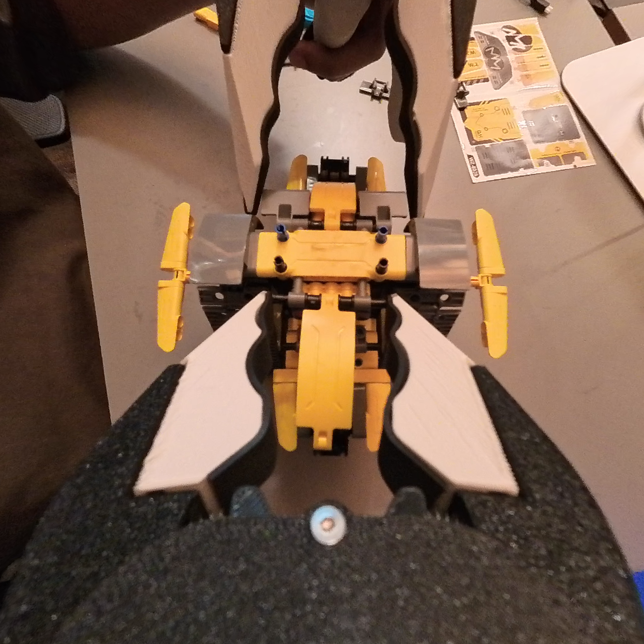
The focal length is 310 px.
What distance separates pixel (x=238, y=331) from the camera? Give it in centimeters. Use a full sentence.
The range from the camera to pixel (x=238, y=331) is 10.7 centimeters.
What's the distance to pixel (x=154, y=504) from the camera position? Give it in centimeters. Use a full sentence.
Relative to the camera, pixel (x=154, y=504) sits at a depth of 6.0 centimeters.
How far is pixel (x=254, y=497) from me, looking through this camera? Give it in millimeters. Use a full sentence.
The camera sees pixel (x=254, y=497) at a depth of 59 millimeters.
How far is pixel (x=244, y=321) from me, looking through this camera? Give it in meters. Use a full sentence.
The distance between the lens and pixel (x=244, y=321) is 0.112 meters.
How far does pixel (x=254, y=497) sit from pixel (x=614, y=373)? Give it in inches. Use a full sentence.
The estimated distance from pixel (x=254, y=497) to pixel (x=614, y=373) is 12.9 inches.
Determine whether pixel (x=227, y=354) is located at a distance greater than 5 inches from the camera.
No.
